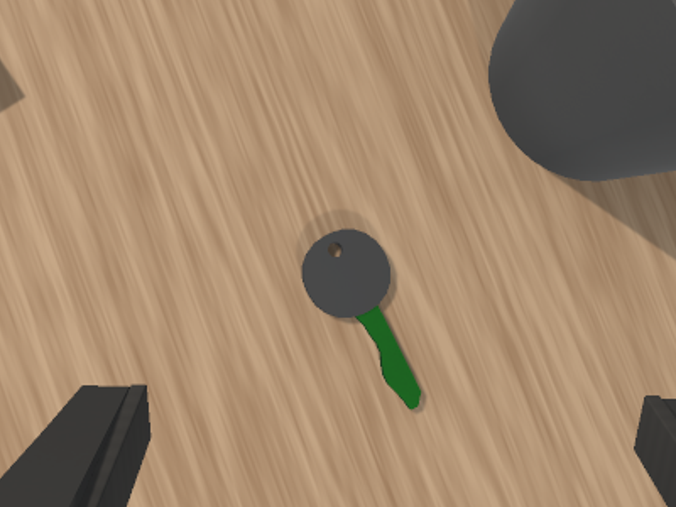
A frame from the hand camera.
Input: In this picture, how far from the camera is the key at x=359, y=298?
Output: roughly 206 mm
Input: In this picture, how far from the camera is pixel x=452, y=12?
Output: roughly 221 mm
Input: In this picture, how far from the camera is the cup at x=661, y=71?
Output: roughly 135 mm
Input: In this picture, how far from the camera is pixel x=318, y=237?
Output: roughly 209 mm
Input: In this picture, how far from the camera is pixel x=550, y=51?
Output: roughly 169 mm
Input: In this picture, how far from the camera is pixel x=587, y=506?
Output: roughly 213 mm
